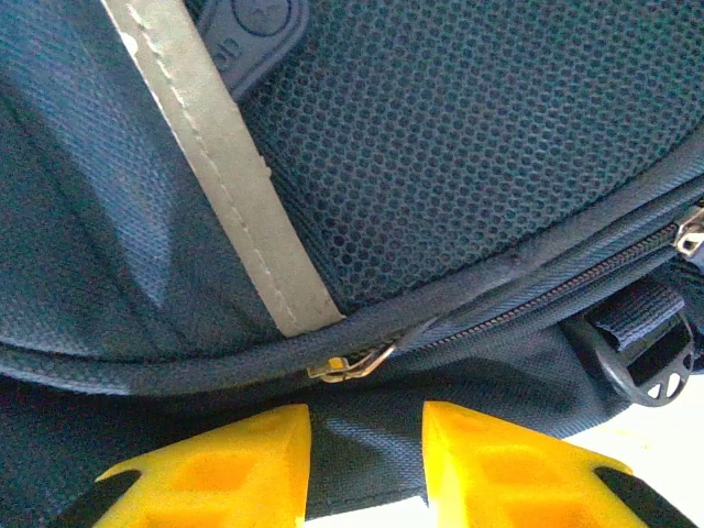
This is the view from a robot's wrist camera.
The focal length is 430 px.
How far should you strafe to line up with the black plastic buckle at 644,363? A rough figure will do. Right 8 centimeters.
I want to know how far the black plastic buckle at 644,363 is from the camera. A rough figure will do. 12 centimeters.
